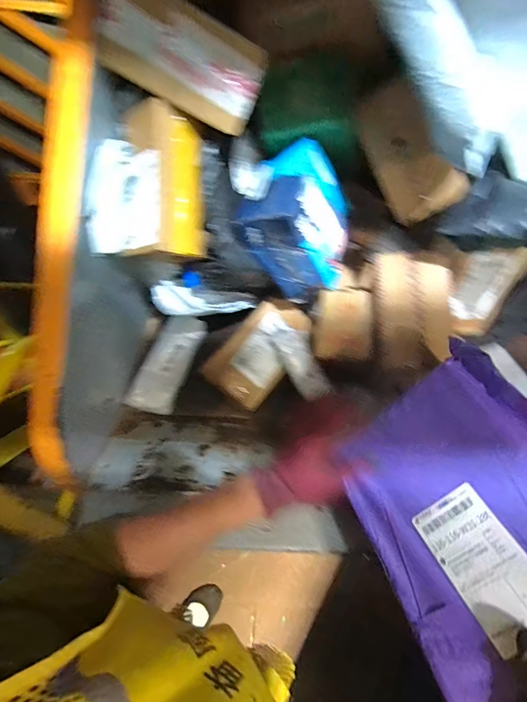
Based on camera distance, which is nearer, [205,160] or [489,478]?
[489,478]

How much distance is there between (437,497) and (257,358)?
361 millimetres

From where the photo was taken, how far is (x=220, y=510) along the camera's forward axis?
39.6cm

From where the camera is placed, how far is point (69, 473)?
0.48 metres

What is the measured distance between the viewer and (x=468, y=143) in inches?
15.47

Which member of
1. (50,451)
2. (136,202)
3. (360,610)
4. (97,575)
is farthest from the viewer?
(360,610)

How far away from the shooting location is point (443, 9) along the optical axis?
36.8 cm

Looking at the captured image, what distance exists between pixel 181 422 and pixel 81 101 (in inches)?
19.36

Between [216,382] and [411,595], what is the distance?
0.40 meters

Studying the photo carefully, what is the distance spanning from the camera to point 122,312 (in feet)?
2.29

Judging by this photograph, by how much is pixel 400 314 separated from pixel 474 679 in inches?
16.59

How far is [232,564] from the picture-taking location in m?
1.17

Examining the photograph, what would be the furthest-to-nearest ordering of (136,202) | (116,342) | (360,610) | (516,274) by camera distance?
(360,610)
(116,342)
(516,274)
(136,202)

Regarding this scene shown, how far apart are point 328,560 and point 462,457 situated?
3.188 ft

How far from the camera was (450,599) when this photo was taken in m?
0.36

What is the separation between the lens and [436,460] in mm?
401

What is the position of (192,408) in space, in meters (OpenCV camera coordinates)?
(-0.135, 0.109, 0.680)

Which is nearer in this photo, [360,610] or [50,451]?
[50,451]

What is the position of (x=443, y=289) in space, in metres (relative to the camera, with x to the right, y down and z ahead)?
(0.274, -0.094, 0.547)

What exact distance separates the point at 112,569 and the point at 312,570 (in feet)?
3.27

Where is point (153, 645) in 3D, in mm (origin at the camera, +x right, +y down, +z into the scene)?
(-81, 217, 265)

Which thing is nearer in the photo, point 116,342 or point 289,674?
point 289,674

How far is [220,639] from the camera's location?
29.9cm
